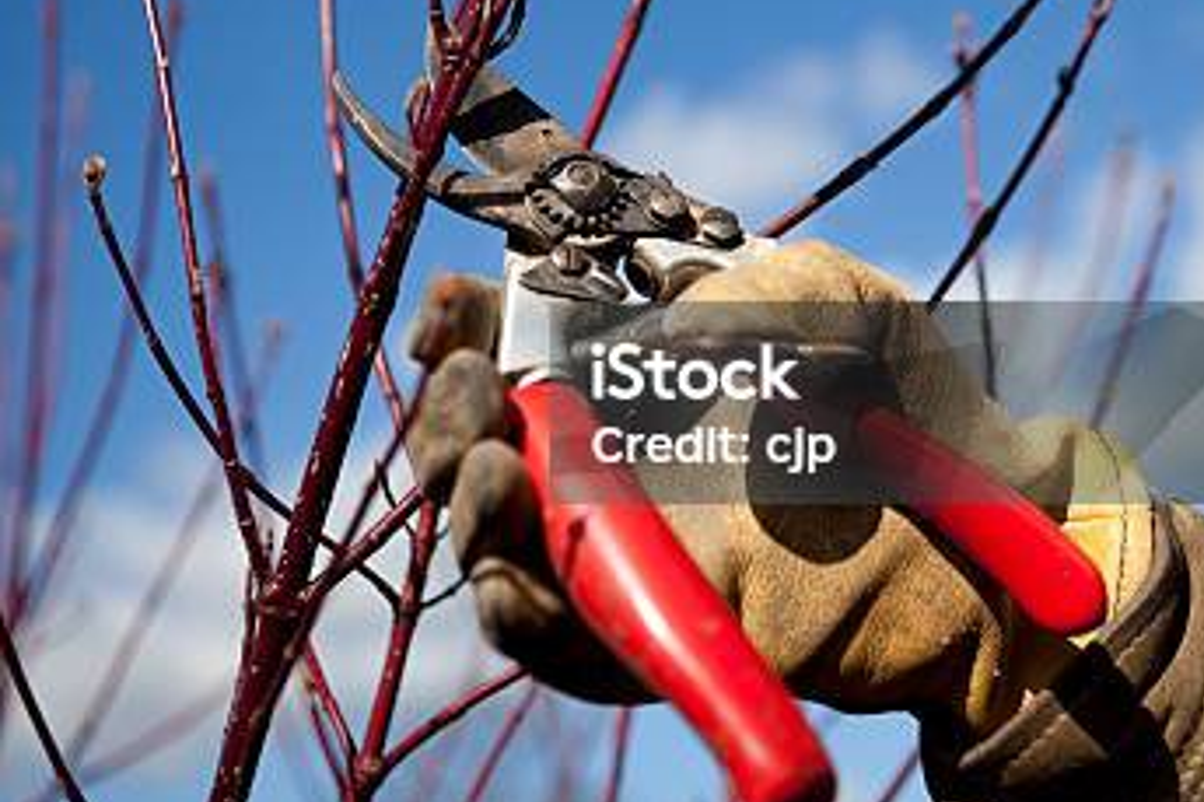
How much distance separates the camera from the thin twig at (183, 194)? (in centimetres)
Roughly 75.8cm

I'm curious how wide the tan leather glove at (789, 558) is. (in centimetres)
Roughly 10.4cm

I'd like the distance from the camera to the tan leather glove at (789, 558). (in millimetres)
Roughly 642mm

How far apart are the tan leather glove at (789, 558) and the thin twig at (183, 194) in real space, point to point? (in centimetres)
Roughly 22.8cm

